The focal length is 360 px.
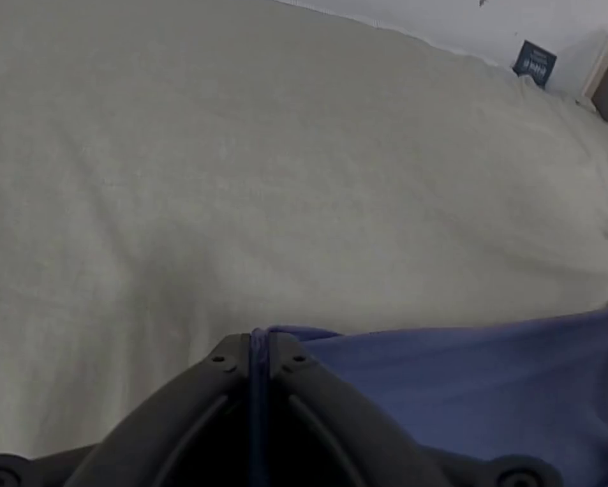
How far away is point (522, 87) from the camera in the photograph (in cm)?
82.5

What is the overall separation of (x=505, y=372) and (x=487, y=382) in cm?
1.9

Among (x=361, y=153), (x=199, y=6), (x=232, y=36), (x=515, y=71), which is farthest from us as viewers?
(x=515, y=71)

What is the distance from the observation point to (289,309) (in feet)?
0.71

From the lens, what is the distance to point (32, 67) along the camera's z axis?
0.29 m

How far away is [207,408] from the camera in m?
0.08

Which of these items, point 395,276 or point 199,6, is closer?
point 395,276

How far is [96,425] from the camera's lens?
14.3 cm

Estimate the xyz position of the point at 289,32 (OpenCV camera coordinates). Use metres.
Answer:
(-0.017, -0.364, 0.554)

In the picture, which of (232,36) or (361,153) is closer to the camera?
(361,153)

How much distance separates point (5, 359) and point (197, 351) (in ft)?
0.34

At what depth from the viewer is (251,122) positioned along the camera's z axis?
328 millimetres

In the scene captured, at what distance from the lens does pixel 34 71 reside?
0.28m

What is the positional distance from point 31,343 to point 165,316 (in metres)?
0.08

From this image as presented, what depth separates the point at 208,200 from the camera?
251 millimetres

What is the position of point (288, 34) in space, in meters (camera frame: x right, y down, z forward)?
(-0.020, -0.350, 0.541)

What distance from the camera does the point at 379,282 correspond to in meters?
0.25

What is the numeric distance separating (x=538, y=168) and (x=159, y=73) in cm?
53.0

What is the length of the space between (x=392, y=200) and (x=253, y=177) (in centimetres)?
12.2

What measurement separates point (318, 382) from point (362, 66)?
21.28 inches

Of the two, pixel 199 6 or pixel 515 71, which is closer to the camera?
pixel 199 6

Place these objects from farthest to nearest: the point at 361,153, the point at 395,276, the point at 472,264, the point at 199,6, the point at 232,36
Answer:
the point at 199,6, the point at 232,36, the point at 361,153, the point at 472,264, the point at 395,276

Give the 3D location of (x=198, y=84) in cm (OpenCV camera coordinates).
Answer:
(-11.1, -16.8, 34.9)
